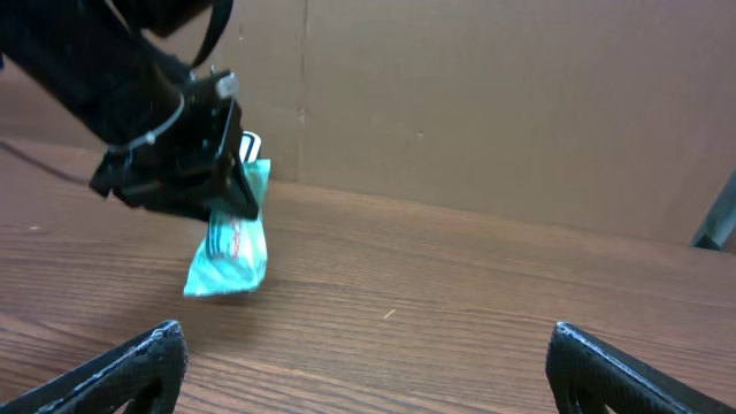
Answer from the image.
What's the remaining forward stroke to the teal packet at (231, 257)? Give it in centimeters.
approx. 19.4 centimeters

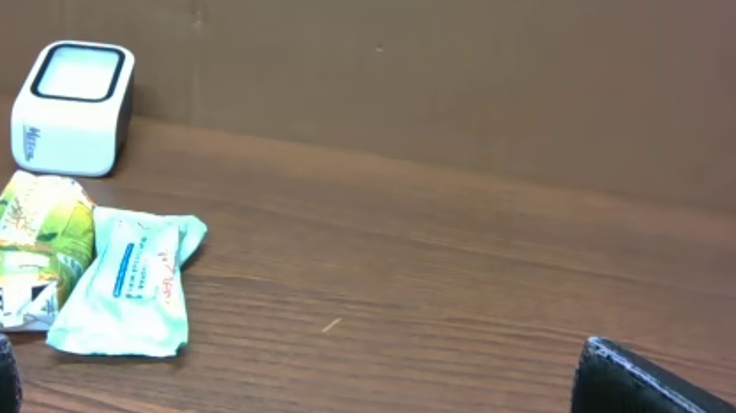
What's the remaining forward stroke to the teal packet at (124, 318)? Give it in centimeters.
approx. 18.8 centimeters

